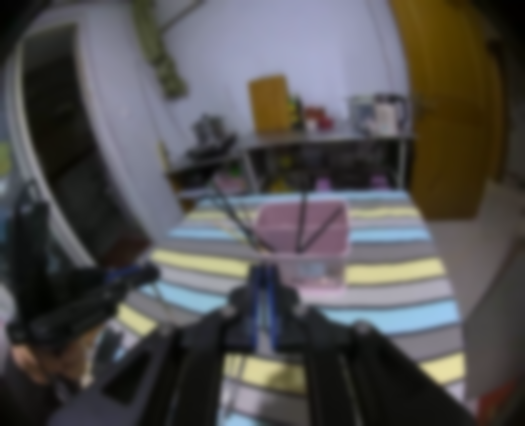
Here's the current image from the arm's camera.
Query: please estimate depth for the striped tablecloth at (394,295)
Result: 27.5 cm
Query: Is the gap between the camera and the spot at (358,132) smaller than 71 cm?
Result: No
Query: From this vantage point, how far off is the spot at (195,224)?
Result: 62.6 cm
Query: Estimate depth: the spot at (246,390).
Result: 22.0 cm
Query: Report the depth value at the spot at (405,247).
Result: 34.3 cm
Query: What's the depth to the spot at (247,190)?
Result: 141.6 cm
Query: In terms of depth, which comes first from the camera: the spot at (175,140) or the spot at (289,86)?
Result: The spot at (289,86)
